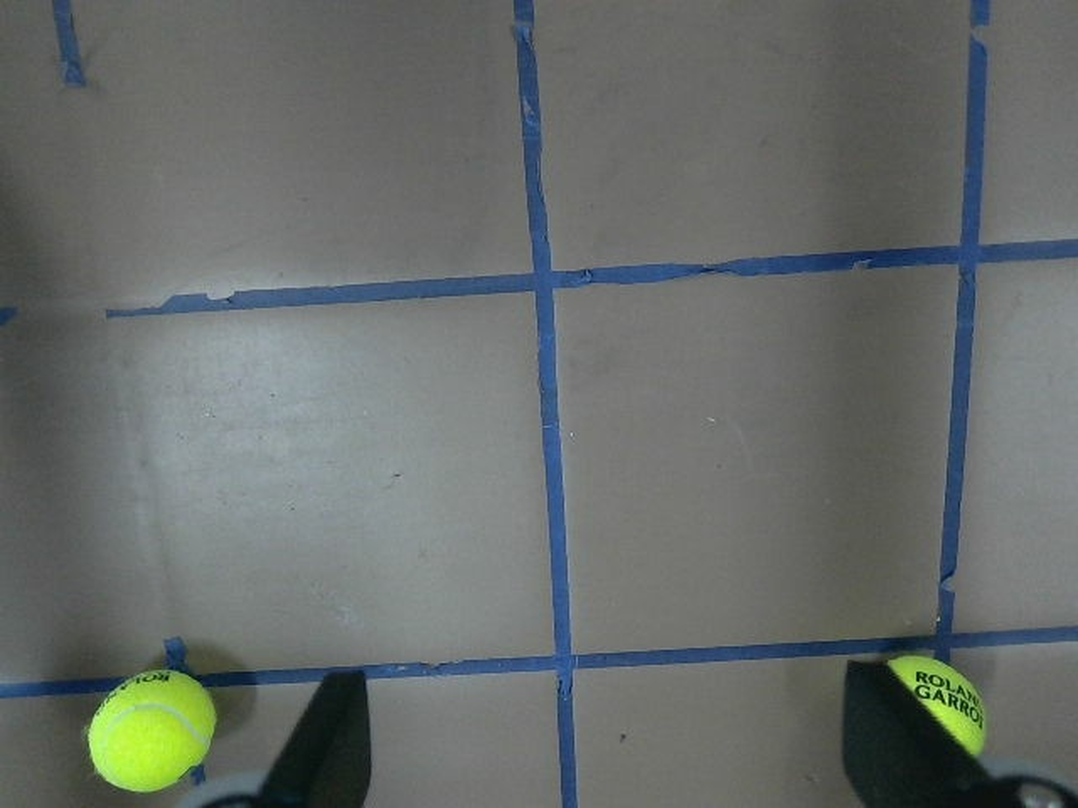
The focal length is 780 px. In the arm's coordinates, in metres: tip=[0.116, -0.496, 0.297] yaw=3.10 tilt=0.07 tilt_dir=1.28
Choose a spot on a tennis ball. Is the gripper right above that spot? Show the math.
Tennis ball: at (152, 728)
Going straight down, the gripper lands at: (574, 419)
Error right in the picture ≈ -0.240 m
Error up in the picture ≈ -0.165 m
Picture right, in the arm's axes = (cos(yaw), sin(yaw)) = (cos(3.10), sin(3.10)) = (-0.999, 0.042)
Picture up, in the arm's axes = (-sin(yaw), cos(yaw)) = (-0.042, -0.999)
Move = error right · picture right + error up · picture up = -0.240 · (-0.999, 0.042) + (-0.165) · (-0.042, -0.999) = (0.247, 0.155) m
Goal = tip + move = (0.116, -0.496) + (0.247, 0.155) = (0.363, -0.341) m
Distance to move = √(0.247² + 0.155²) = 0.292 m
Lined up (within 0.02 m)? 0.292 ≥ 0.02, so no
